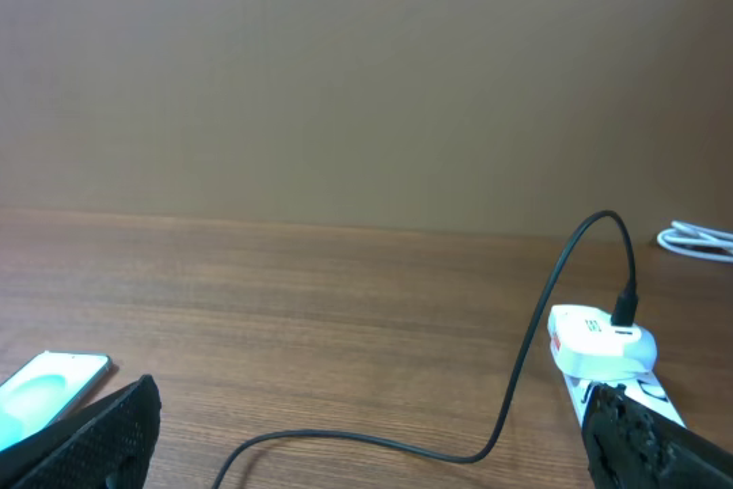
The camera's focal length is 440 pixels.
Is the phone at x=46, y=387 to the gripper's left or to its right?
=> Confirmed: left.
Going 280 millimetres along the direction the fingers point: short of the phone at x=46, y=387 still? Yes or no?
=> no
